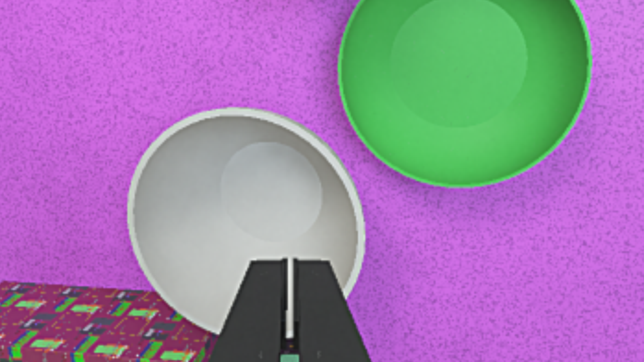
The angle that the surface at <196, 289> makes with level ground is 72°.
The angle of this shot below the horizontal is 69°.
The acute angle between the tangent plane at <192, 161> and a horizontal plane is 59°.
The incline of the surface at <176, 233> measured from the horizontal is 64°.
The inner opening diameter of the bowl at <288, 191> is 0.170 m.
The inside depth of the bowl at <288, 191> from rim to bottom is 0.083 m.
